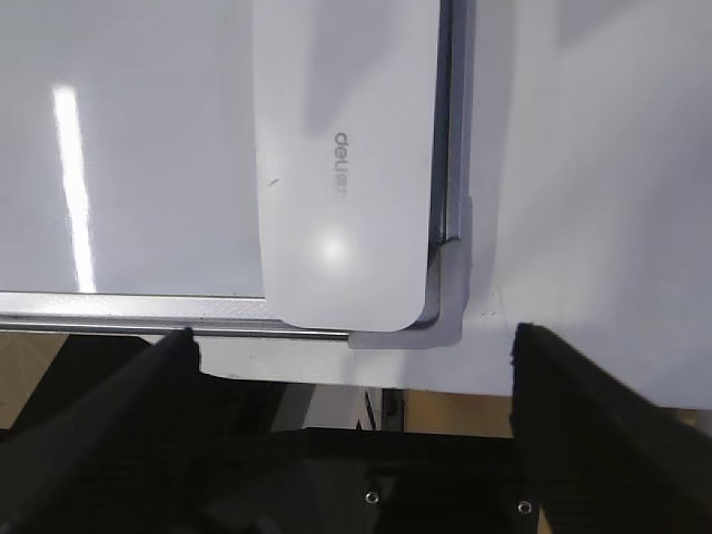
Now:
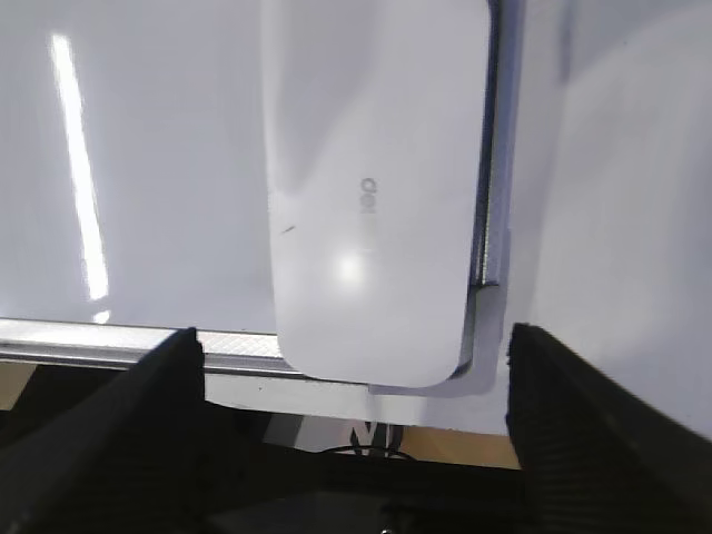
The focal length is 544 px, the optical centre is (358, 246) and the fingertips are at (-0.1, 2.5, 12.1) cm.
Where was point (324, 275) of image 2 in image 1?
[304, 231]
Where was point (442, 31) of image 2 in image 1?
out of view
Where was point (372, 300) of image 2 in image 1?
[347, 253]
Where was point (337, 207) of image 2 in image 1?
[315, 161]
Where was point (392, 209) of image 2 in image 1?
[361, 160]
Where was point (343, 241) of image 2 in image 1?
[320, 198]
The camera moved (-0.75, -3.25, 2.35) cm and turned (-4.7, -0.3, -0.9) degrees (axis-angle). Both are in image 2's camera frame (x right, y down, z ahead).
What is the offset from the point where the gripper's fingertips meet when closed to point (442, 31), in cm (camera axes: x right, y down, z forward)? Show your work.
Same point in image 1: out of view, so can't triangulate
Depth ≈ 14.4 cm
Right of the camera = (x − centre x) × depth / focal length = (442 − 358) × 14.4 / 544 = 2.2 cm
Down from the camera = (y − centre y) × depth / focal length = (31 − 246) × 14.4 / 544 = -5.7 cm
From the fingertips = (right, down, depth) − fingertips = (2.2, -5.7, 14.4) − (-0.1, 2.5, 12.1) = (2.3, -8.2, 2.3) cm
If I closed now, would that point be between the fingertips? no
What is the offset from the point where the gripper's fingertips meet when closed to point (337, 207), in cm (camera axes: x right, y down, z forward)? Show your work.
Same point in image 1: (315, 161)
Lens distortion: small
Without the rotation = (315, 161) rotated by (4.7, 0.3, 0.9) degrees = (319, 114)
Disparity in y = 114 − 207 = -93 px
Pixels from centre = 114 − 246 = -132 px
Depth = (focal length × move down − pixels from centre × move ahead) / disparity = (544 × (-3.25) − (-132) × 2.35) / (-93) = (-1768 − (-310.2)) / (-93) = -1457.8 / (-93) = 15.7 cm
Right of the camera = (x − centre x) × depth / focal length = (337 − 358) × 15.7 / 544 = -0.6 cm
Down from the camera = (y − centre y) × depth / focal length = (207 − 246) × 15.7 / 544 = -1.1 cm
From the fingertips = (right, down, depth) − fingertips = (-0.6, -1.1, 15.7) − (-0.1, 2.5, 12.1) = (-0.5, -3.6, 3.6) cm
If I closed now, would that point be between the fingertips? no
